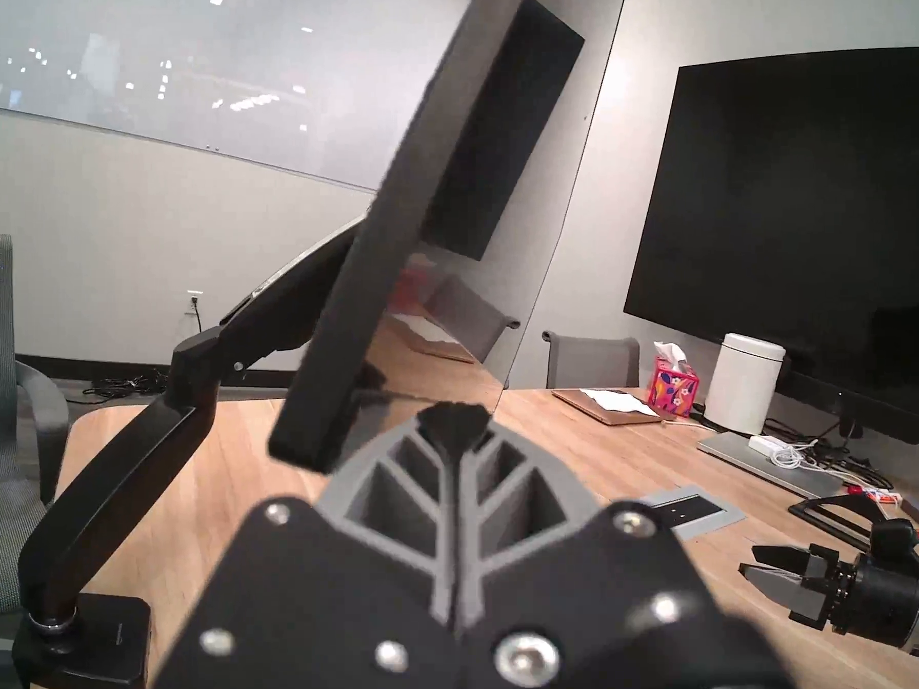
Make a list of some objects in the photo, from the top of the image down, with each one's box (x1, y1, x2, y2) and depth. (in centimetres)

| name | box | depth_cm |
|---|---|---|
| gray mesh chair | [542, 331, 640, 389] | 154.0 |
| white cylindrical container | [704, 333, 786, 435] | 130.3 |
| pink tissue box | [647, 356, 700, 417] | 140.5 |
| brown clipboard | [552, 389, 670, 426] | 133.3 |
| white paper sign | [580, 389, 657, 416] | 133.9 |
| silver laptop | [697, 432, 843, 498] | 115.8 |

